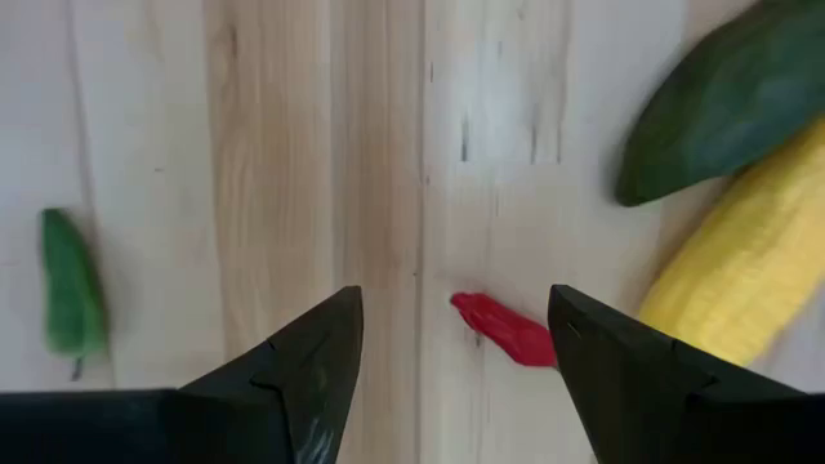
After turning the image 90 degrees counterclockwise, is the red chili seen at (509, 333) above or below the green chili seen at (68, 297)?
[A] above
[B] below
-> [A]
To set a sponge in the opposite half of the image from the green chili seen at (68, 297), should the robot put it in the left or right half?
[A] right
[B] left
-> [A]
